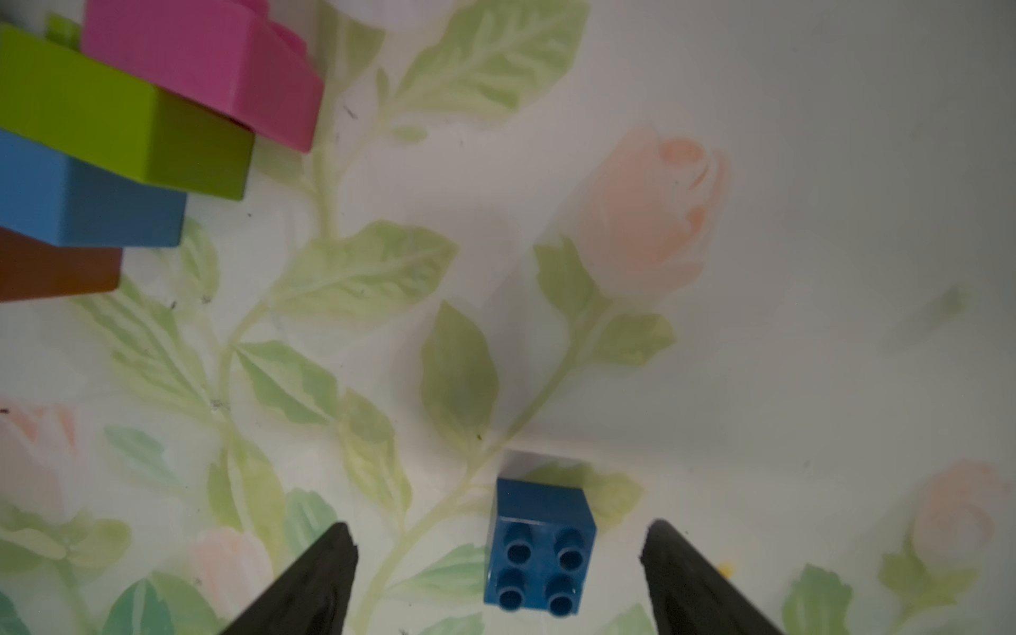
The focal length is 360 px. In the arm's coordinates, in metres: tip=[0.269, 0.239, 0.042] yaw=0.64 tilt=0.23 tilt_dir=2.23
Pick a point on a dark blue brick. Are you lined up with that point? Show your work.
Dark blue brick: pixel (539, 544)
Spot straight below the gripper: (501, 458)
Offset right in the image ≈ 0.012 m
Offset up in the image ≈ -0.015 m
Image right, in the arm's axes = (cos(yaw), sin(yaw)) = (cos(0.64), sin(0.64)) = (0.802, 0.597)
Image up, in the arm's axes = (-sin(yaw), cos(yaw)) = (-0.597, 0.802)
Move = offset right × image right + offset up × image up = 0.012 × (0.802, 0.597) + (-0.015) × (-0.597, 0.802) = (0.019, -0.005) m
New position = tip + move = (0.269, 0.239) + (0.019, -0.005) = (0.288, 0.234) m
Distance to move = √(0.019² + (-0.005)²) = 0.01965 m
Lined up (within 0.02 m)? 0.01965 < 0.02, so yes
